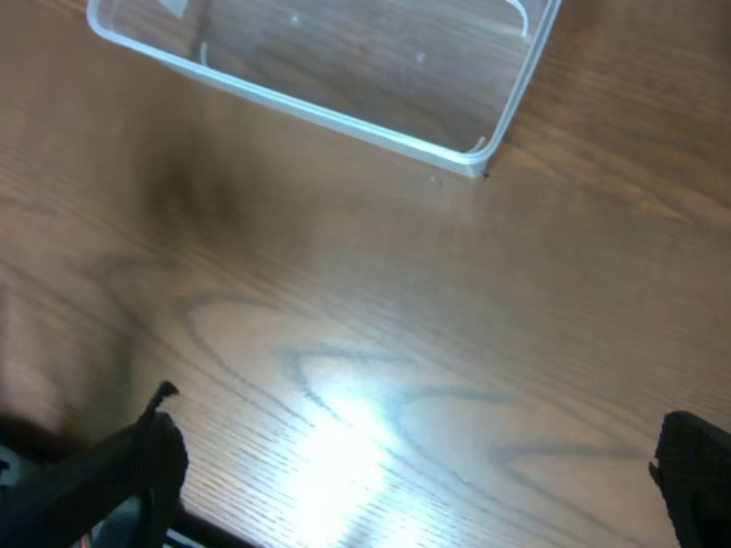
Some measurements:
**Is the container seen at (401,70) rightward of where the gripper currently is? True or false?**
false

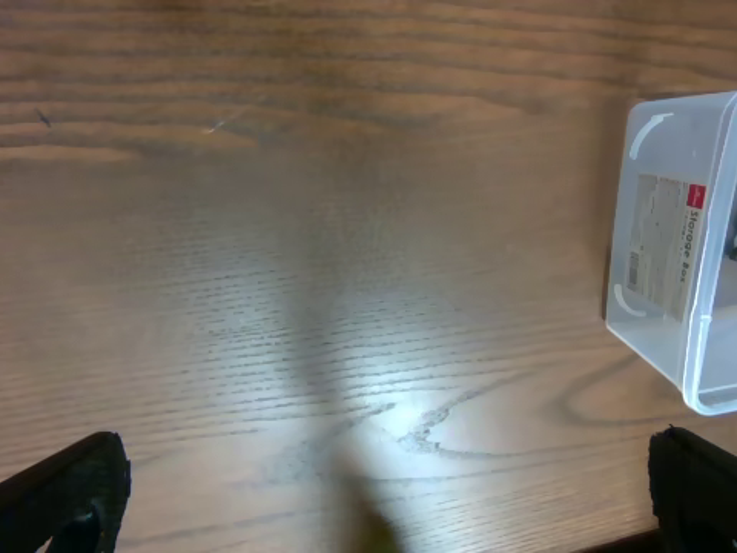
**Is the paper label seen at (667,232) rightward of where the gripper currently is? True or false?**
true

